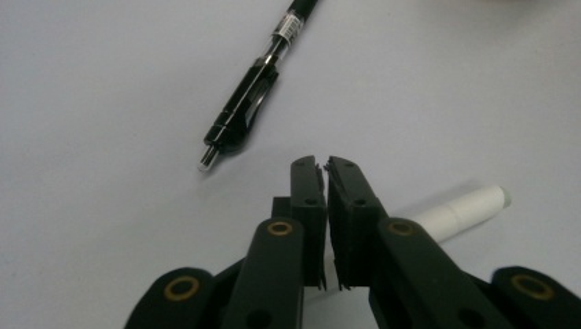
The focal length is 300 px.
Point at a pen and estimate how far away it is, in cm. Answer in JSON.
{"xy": [256, 85], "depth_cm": 14.0}
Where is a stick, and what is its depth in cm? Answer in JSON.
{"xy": [455, 210], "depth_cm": 12.8}
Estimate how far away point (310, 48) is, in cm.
16.2
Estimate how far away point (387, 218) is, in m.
0.075
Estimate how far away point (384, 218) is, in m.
0.075
